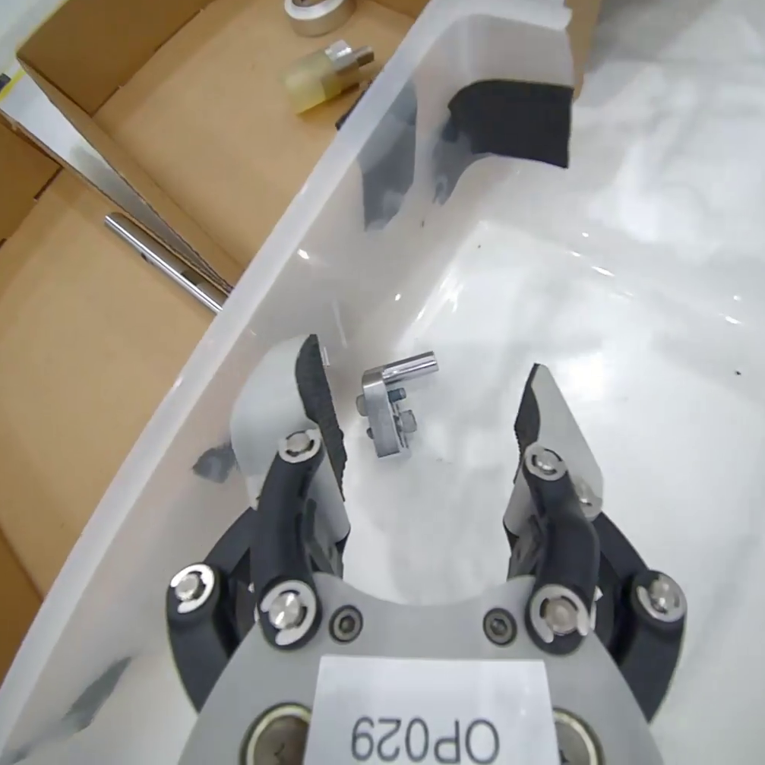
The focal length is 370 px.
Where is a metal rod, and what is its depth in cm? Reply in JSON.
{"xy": [411, 368], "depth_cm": 16.3}
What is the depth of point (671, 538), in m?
0.146
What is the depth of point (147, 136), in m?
0.253
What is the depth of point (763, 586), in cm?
13.6
